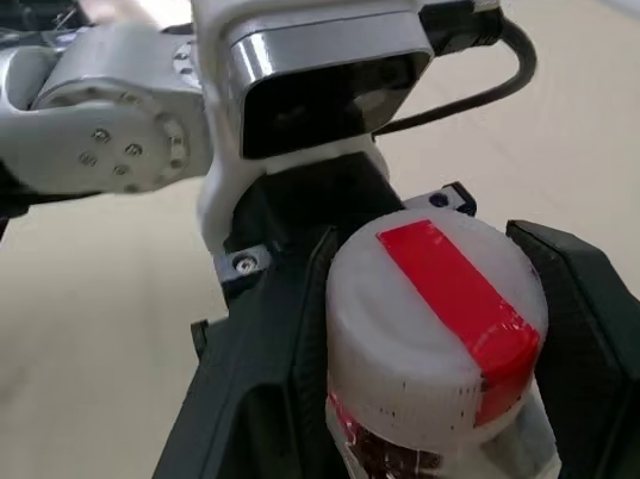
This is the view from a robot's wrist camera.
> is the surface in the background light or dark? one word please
light
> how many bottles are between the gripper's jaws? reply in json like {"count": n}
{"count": 1}
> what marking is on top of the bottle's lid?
there's a strip of red tape running across the top and down the side.
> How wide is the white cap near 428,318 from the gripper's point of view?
Just about 3.5 cm.
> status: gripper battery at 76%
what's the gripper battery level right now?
the gripper battery is at 76%.
